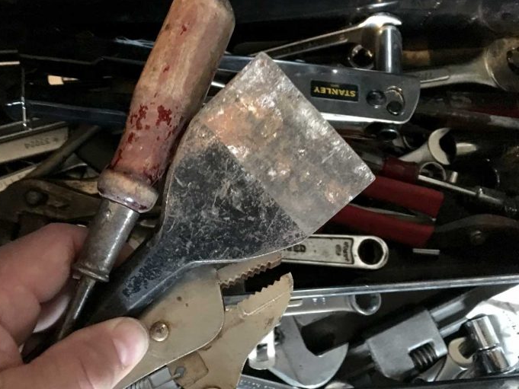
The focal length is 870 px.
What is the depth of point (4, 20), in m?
0.511
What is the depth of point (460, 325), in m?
0.592
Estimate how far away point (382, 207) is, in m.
0.558
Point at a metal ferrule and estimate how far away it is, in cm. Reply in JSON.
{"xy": [105, 240], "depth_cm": 41.0}
